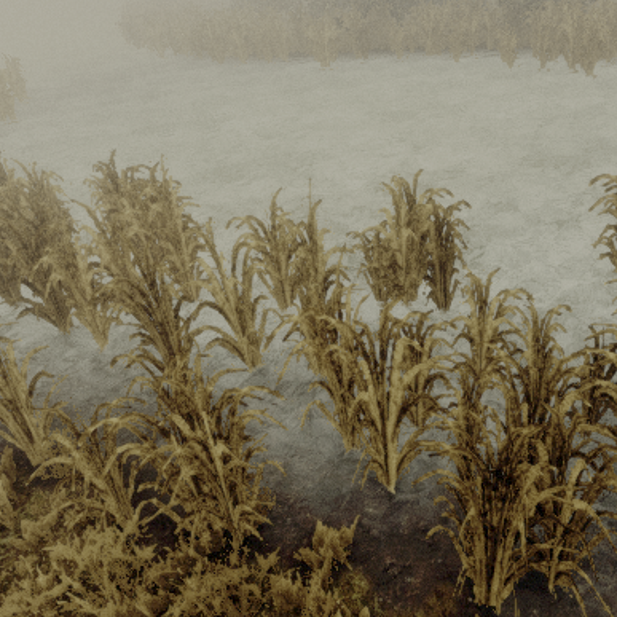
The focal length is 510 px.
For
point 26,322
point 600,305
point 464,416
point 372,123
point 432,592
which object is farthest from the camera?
point 372,123

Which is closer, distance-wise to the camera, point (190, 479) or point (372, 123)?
point (190, 479)

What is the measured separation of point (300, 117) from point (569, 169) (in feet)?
26.8

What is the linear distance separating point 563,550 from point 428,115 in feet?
39.2

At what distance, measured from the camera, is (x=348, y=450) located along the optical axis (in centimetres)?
517

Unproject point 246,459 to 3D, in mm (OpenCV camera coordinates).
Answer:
(-449, 1132, 4264)

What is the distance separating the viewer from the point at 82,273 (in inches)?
257

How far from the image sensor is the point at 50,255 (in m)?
6.16

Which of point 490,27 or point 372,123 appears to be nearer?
point 372,123

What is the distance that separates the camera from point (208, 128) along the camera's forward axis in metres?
14.9

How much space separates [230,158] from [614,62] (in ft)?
41.6

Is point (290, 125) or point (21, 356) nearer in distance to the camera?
point (21, 356)

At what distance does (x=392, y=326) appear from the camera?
405 cm

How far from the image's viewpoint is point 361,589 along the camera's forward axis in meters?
4.20

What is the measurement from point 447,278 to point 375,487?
8.61 ft

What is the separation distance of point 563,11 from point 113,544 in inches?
739

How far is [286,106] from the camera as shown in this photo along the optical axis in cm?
1576

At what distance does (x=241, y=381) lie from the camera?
6302 millimetres

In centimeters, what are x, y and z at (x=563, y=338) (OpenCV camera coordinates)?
(307, 35, 591)

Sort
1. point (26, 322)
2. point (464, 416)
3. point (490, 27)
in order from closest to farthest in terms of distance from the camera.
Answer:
point (464, 416), point (26, 322), point (490, 27)

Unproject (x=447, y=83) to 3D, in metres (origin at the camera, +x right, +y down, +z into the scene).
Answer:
(4.52, -7.36, 15.37)
